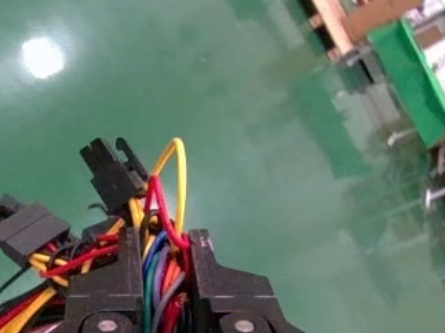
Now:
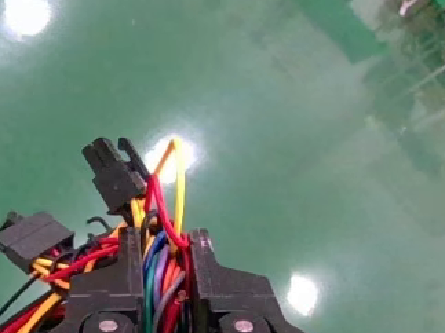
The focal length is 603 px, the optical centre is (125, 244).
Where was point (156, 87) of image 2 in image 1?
[149, 156]
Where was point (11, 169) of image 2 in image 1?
out of view
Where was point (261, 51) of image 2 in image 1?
[254, 146]
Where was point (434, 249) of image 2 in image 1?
out of view
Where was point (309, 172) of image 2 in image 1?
[275, 270]
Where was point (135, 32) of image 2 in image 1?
[141, 101]
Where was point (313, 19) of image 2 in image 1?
[308, 129]
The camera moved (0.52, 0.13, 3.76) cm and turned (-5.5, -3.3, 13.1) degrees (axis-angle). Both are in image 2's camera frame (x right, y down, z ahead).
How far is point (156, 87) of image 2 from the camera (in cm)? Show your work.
Same point in image 1: (149, 156)
Lens distortion: small
Corrected for the turn = (149, 156) rotated by (5.5, 3.3, -13.1) degrees = (157, 89)
Parallax in y = 89 - 87 = 2 px, too small to triangulate
Estimated depth ~ 235.7 cm
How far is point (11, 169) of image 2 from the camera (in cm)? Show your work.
Same point in image 1: out of view, so can't triangulate
Estimated depth ~ 171.1 cm
